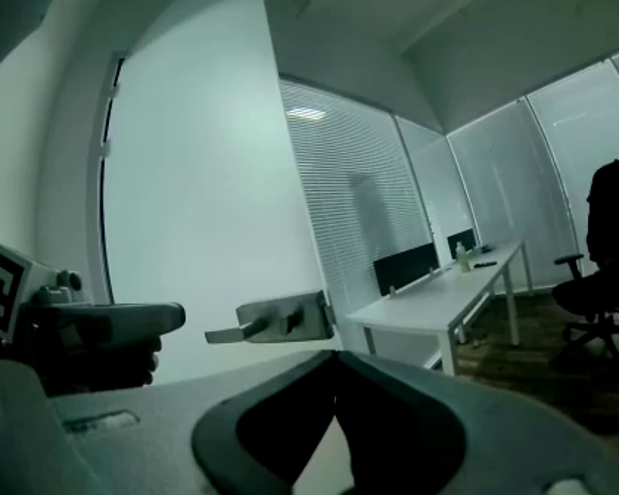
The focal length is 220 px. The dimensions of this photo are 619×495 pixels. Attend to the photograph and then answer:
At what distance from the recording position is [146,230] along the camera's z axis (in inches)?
31.56

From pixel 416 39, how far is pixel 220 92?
2.88 meters

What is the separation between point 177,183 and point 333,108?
118.2cm

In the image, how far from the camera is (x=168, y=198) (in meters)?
0.86

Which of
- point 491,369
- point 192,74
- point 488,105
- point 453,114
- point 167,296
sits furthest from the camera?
point 453,114

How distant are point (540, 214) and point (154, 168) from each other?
324.1 centimetres

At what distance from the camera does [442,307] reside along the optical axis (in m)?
0.84

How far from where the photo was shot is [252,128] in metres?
1.09

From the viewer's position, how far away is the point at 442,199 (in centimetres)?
196.2

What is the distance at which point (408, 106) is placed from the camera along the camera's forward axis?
78.25 inches

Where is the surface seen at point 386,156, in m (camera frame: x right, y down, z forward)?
(0.615, -0.736, 1.637)

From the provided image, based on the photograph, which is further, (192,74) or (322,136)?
(322,136)

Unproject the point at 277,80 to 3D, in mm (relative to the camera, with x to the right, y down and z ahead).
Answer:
(-228, -1055, 1209)

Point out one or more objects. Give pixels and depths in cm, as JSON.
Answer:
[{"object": "handle", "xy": [268, 321], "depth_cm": 33.9}]

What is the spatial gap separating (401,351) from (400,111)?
215.2cm

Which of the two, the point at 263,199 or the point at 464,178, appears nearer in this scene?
the point at 263,199

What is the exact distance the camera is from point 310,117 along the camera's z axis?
131.6 cm

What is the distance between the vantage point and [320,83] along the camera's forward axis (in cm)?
137.5
